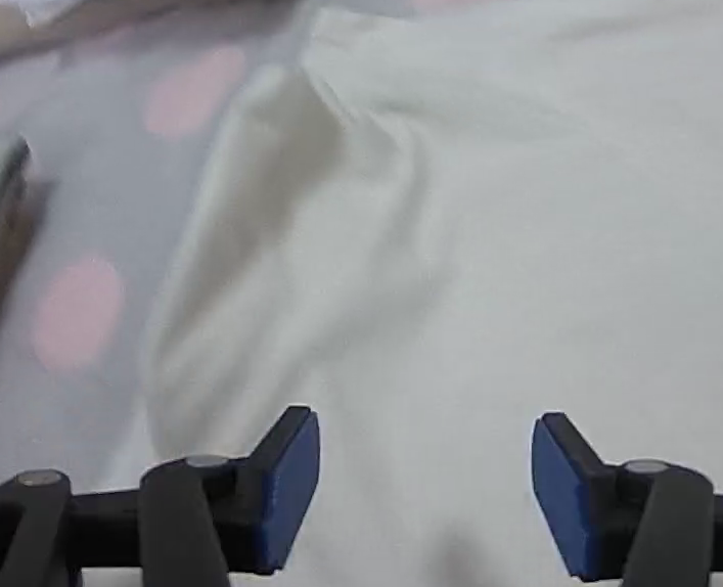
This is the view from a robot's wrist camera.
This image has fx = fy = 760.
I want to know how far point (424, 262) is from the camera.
About 11.7 inches.

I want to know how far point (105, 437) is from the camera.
About 14.5 inches.

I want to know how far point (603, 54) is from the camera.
About 11.7 inches.

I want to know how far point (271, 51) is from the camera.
About 16.6 inches.

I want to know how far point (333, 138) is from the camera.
About 13.3 inches.

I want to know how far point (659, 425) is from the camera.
About 8.9 inches.

